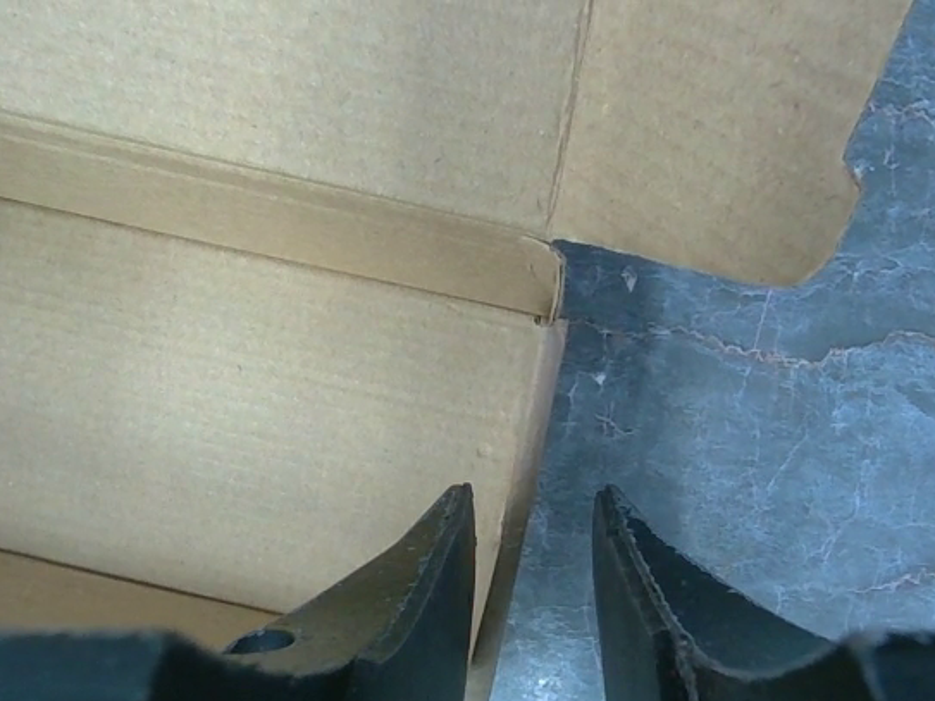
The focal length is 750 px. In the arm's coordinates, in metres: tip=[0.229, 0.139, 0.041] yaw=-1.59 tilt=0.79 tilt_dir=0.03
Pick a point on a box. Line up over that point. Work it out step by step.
Box: pixel (191, 214)
Spot straight below the gripper: (539, 472)
Error right in the picture ~ -0.072 m
Error up in the picture ~ 0.059 m
Picture right, in the arm's axes = (cos(yaw), sin(yaw)) = (cos(-1.59), sin(-1.59)) = (-0.019, -1.000)
Picture up, in the arm's axes = (-sin(yaw), cos(yaw)) = (1.000, -0.019)
Move = error right * picture right + error up * picture up = -0.072 * (-0.019, -1.000) + 0.059 * (1.000, -0.019) = (0.060, 0.071) m
Goal = tip + move = (0.229, 0.139) + (0.060, 0.071) = (0.289, 0.210) m
Length of the move = sqrt(0.060**2 + 0.071**2) = 0.093 m
Lined up to begin with (within 0.02 m)? 0.093 >= 0.02, so no
